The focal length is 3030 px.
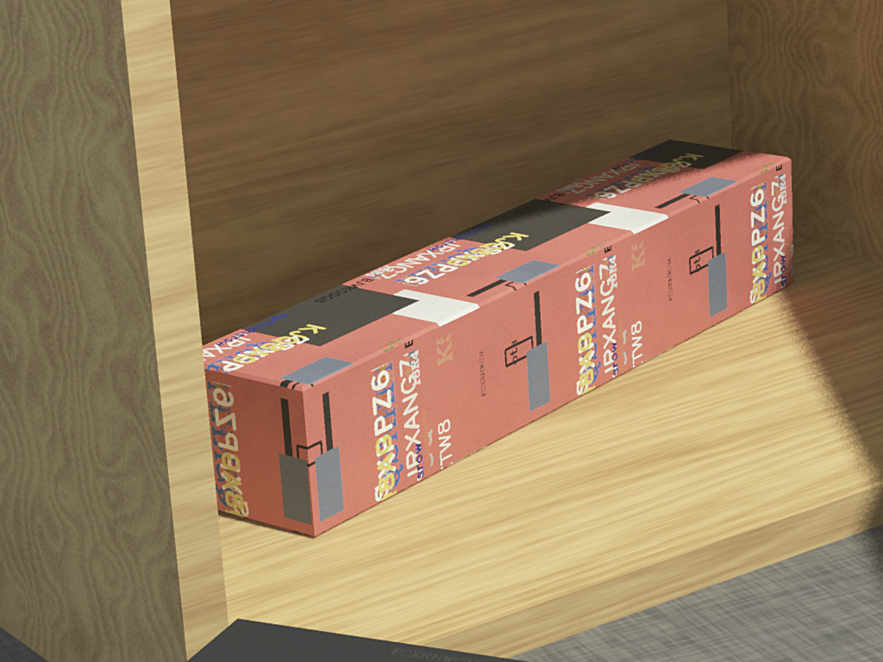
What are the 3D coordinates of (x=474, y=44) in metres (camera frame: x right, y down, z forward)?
(0.009, -0.080, 0.846)

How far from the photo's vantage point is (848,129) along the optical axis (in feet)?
2.825

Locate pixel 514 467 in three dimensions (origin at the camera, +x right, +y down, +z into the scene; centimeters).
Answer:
(1.8, 3.3, 73.7)

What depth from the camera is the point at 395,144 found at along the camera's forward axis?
839 mm

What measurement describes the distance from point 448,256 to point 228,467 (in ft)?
0.311

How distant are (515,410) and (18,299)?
6.35 inches

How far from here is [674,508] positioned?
70.7 cm

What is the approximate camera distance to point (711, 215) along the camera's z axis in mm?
813

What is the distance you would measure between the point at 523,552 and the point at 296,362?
0.232 feet

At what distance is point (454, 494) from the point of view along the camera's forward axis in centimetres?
72.4

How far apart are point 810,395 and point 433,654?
0.722ft

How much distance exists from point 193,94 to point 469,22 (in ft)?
0.291

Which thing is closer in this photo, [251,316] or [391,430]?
[391,430]

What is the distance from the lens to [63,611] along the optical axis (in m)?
0.660

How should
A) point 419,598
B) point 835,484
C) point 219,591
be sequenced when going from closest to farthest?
point 219,591 < point 419,598 < point 835,484

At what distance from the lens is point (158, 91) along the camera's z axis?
22.67 inches

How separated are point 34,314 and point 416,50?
0.748 ft

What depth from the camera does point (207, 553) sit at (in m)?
0.609

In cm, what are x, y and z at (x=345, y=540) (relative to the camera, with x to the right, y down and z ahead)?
(-2.2, 4.9, 70.1)

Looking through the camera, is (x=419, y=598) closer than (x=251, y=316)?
Yes

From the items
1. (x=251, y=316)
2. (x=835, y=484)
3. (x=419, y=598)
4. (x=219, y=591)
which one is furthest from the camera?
(x=251, y=316)

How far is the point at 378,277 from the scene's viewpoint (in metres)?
0.763

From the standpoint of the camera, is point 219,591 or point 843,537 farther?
point 843,537
